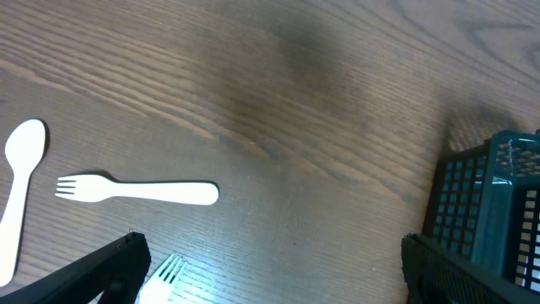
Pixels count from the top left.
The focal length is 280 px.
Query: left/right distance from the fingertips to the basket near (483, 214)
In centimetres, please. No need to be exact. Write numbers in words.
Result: Nineteen centimetres to the right.
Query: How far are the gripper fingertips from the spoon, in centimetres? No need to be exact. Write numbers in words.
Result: Thirty-one centimetres.
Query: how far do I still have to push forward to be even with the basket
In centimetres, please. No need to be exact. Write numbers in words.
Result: Twelve centimetres.
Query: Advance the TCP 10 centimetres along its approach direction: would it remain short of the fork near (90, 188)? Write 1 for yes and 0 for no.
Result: 1
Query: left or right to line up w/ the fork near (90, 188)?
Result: Left.
